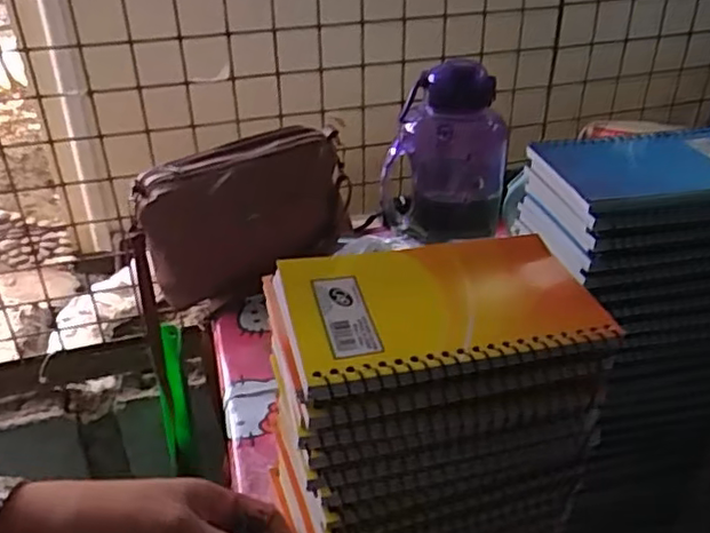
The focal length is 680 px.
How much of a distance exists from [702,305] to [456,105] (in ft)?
1.31

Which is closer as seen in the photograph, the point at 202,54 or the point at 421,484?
the point at 421,484

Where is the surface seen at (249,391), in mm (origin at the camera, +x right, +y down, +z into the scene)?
(-102, 122, 658)

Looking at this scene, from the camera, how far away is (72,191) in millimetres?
843

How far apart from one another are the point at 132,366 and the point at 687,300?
78.5 centimetres

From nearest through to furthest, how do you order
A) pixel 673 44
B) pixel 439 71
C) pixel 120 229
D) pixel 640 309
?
pixel 640 309, pixel 439 71, pixel 120 229, pixel 673 44

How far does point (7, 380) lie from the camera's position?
0.94 m

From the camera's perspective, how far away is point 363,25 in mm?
850

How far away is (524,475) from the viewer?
1.014 feet

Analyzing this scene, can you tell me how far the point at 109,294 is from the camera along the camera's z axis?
0.93 meters

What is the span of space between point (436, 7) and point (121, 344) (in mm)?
628

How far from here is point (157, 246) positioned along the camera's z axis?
0.79 metres

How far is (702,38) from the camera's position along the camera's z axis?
98.3 centimetres

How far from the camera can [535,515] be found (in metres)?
0.33

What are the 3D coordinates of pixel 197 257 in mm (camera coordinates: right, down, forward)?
(-184, -10, 790)

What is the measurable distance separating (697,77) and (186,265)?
798 mm

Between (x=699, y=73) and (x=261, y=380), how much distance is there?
2.635 feet

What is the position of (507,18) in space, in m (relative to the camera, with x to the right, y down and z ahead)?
(0.199, -0.324, 0.885)

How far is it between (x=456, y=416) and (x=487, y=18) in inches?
28.54

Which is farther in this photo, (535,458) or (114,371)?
(114,371)

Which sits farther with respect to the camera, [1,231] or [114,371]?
[114,371]

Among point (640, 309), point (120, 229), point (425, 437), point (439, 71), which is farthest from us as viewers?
point (120, 229)

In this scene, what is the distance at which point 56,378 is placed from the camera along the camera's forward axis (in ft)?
3.14
